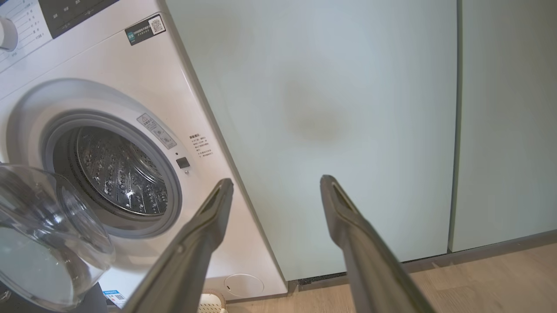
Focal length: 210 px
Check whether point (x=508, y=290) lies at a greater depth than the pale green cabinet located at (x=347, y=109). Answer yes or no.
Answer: yes
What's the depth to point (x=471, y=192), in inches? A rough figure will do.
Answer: 17 inches
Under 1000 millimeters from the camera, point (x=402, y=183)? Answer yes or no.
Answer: yes
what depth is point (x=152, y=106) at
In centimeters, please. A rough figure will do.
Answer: 39 centimeters
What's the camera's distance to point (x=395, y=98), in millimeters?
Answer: 369 millimeters
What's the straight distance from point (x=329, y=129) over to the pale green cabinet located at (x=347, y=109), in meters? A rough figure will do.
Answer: 0.05 meters
